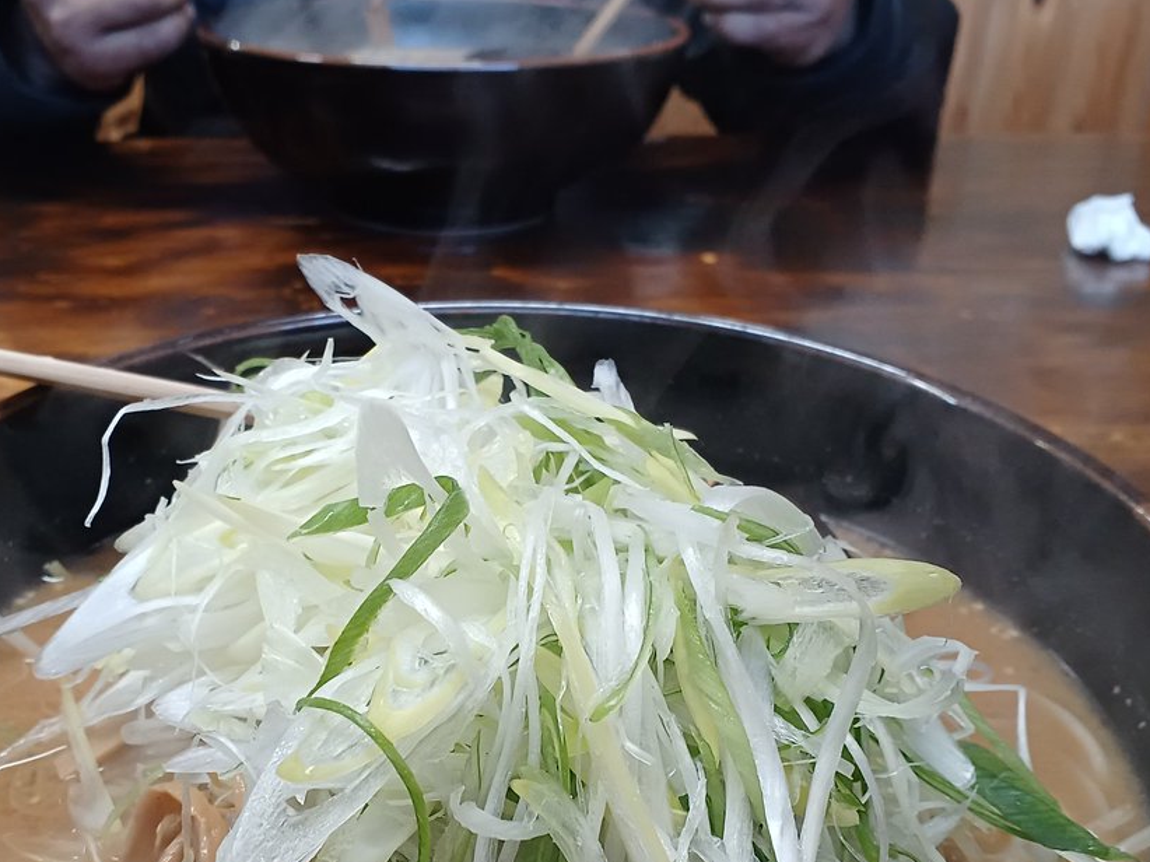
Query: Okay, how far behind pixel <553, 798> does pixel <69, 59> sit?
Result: 18.6 inches
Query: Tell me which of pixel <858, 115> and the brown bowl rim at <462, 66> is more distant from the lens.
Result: Pixel <858, 115>
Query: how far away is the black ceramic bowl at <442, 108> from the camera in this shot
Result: 28.8 inches
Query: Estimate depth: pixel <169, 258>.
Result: 32.0 inches
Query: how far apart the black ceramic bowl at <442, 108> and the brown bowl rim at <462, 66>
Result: 0.8 inches
